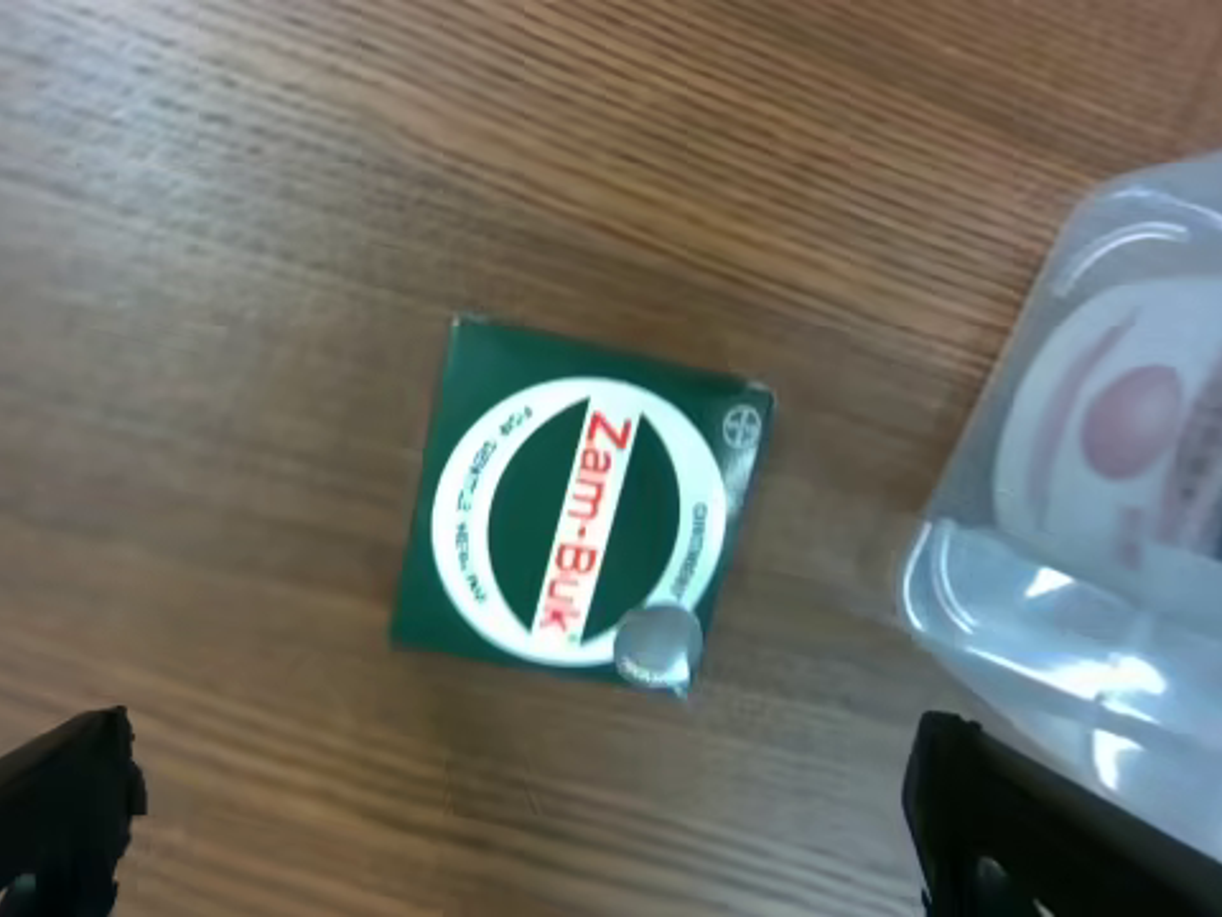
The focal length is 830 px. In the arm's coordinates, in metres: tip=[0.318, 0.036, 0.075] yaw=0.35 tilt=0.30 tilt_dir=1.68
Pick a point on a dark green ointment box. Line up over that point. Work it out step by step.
Dark green ointment box: pixel (594, 441)
Where the gripper would land: (498, 584)
Gap right in the image ~ 0.018 m
Gap up in the image ~ 0.028 m
Image right, in the arm's axes = (cos(yaw), sin(yaw)) = (cos(0.35), sin(0.35)) = (0.939, 0.343)
Image up, in the arm's axes = (-sin(yaw), cos(yaw)) = (-0.343, 0.939)
Move = gap right * image right + gap up * image up = 0.018 * (0.939, 0.343) + 0.028 * (-0.343, 0.939) = (0.007, 0.032) m
Goal = tip + move = (0.318, 0.036) + (0.007, 0.032) = (0.325, 0.068) m
Length of the move = sqrt(0.007**2 + 0.032**2) = 0.033 m
Lined up to begin with (within 0.02 m)? 0.033 >= 0.02, so no
